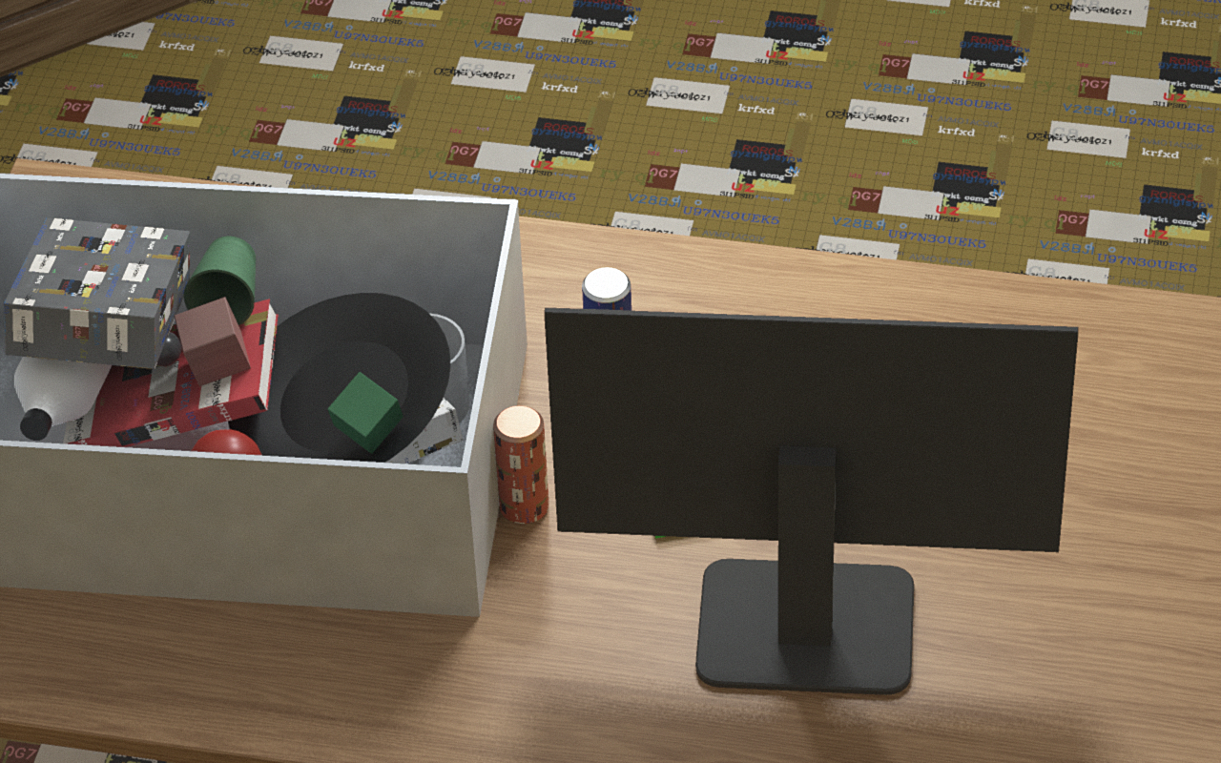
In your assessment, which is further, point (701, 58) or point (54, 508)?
point (701, 58)

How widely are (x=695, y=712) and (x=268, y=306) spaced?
2.142ft

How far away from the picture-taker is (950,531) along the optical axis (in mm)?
3565

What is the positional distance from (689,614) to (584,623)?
0.358ft

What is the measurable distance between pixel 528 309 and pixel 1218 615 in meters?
0.86

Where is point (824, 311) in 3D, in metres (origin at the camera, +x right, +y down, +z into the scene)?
(0.240, -0.079, 4.020)

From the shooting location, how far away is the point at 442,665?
367.6 cm

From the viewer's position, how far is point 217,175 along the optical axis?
5.13m

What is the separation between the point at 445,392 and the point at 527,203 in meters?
1.24

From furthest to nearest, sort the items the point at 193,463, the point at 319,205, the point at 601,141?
the point at 601,141 → the point at 319,205 → the point at 193,463

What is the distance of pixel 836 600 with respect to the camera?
3708 mm

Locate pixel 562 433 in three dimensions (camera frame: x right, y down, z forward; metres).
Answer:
(-0.047, 0.051, 3.509)

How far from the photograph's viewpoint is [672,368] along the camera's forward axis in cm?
343.1

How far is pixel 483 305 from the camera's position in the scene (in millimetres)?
3950

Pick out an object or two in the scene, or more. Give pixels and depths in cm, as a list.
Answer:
- box [97, 293]: 371.7 cm
- block [212, 341]: 373.2 cm

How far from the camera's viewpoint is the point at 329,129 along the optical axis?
5.19 meters

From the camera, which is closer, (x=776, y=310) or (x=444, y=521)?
(x=444, y=521)

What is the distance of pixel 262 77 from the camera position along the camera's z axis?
5277 mm
